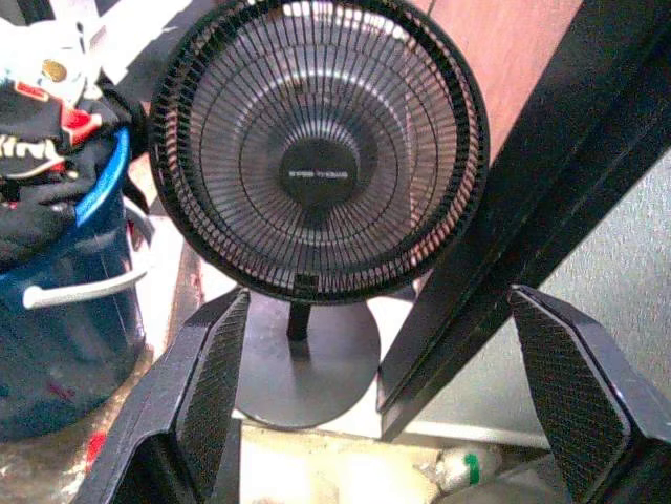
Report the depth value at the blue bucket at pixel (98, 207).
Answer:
12.4 in.
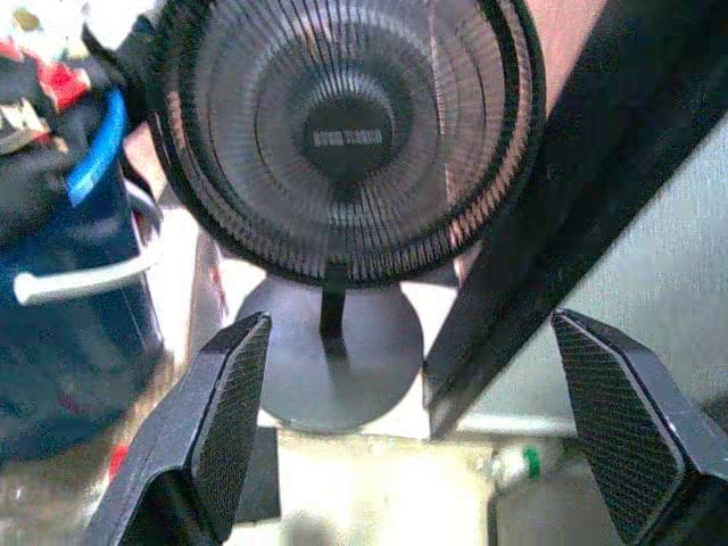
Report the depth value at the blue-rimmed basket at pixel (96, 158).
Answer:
11.6 in.
